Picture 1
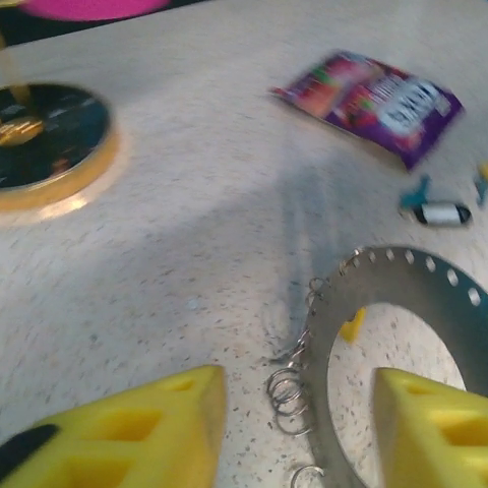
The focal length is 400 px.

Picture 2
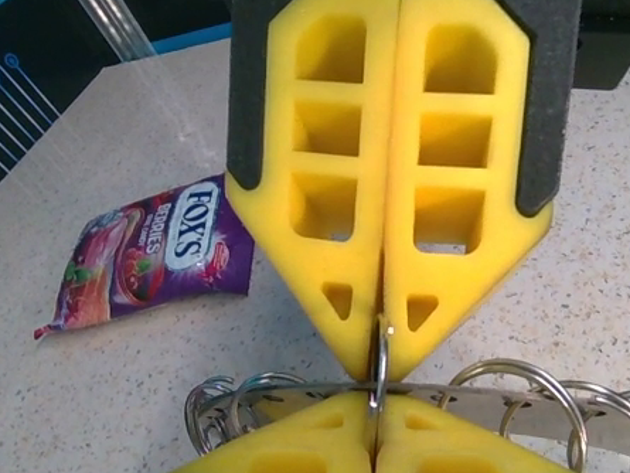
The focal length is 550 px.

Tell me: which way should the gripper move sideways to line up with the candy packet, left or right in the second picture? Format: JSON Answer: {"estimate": "left"}
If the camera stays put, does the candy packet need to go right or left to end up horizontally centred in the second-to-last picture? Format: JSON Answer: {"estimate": "left"}
